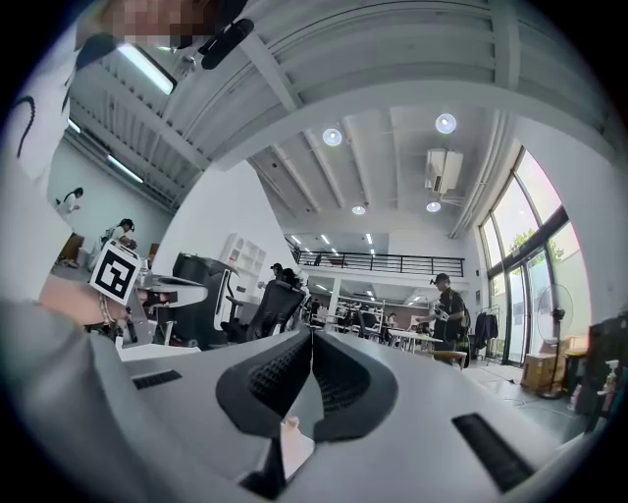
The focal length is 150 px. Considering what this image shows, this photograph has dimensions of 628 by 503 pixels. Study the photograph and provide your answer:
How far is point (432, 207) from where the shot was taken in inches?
159.13

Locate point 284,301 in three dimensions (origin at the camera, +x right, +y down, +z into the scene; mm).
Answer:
(-274, 418, 1261)

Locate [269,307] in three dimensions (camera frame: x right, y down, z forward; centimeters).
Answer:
(-38.2, 44.5, 117.1)

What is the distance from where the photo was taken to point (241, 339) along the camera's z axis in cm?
114.2

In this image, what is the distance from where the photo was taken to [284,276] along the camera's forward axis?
125.5 centimetres

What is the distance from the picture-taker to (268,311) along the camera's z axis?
1177mm

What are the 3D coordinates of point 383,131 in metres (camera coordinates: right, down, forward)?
(1.802, -3.248, 3.067)

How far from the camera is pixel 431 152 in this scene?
2.76m

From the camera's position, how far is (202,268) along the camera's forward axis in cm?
136.7

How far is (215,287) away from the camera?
4.731 feet

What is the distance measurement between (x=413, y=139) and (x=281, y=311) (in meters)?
4.89

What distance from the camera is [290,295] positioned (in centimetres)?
130.1

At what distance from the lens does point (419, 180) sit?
12.711 feet
